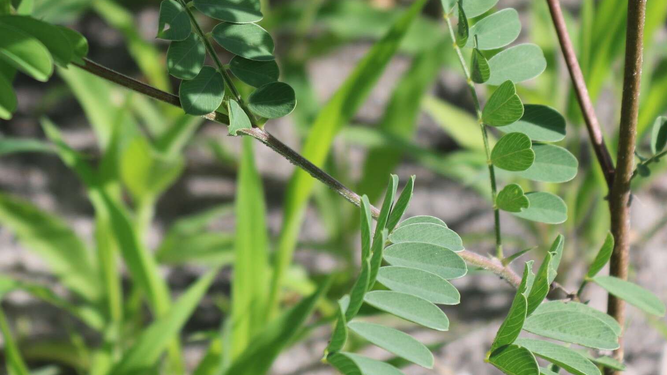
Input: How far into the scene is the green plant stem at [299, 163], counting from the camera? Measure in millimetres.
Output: From where the picture was taken, the green plant stem at [299, 163] is about 262mm away.
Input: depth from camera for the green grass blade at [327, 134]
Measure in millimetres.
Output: The camera depth at the green grass blade at [327, 134] is 420mm.
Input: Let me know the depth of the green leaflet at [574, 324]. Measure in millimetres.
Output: The image puts the green leaflet at [574, 324] at a depth of 276mm.
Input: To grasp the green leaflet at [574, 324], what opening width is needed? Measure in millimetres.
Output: The width of the green leaflet at [574, 324] is 8mm.
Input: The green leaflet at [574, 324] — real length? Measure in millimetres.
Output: Judging from the image, the green leaflet at [574, 324] is about 19mm long.
